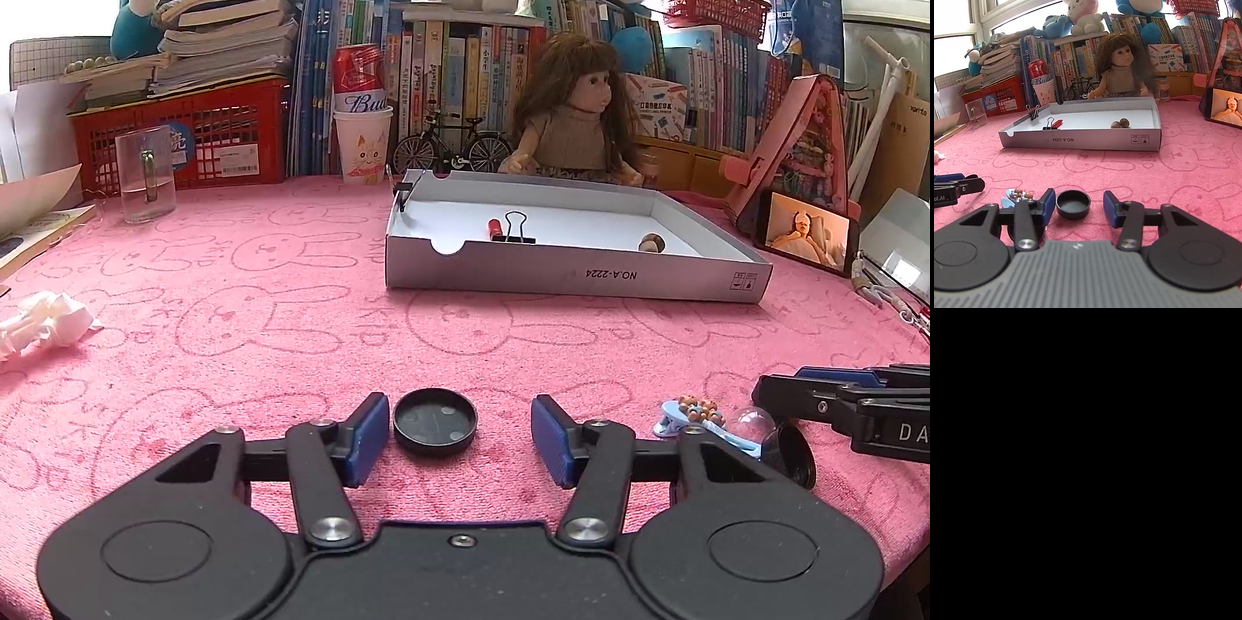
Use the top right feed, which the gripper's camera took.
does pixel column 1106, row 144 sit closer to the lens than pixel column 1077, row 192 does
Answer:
No.
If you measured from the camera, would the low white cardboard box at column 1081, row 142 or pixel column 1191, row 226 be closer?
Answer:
Pixel column 1191, row 226.
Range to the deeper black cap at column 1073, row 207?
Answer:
About 152 mm.
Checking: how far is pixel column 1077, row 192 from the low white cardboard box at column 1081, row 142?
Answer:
About 132 mm.
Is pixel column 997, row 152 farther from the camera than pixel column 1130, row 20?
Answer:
No.
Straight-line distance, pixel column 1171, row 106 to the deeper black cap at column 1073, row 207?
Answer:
About 428 mm.
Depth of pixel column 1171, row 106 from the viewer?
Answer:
About 448 mm.
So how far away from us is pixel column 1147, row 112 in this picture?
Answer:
About 416 mm.
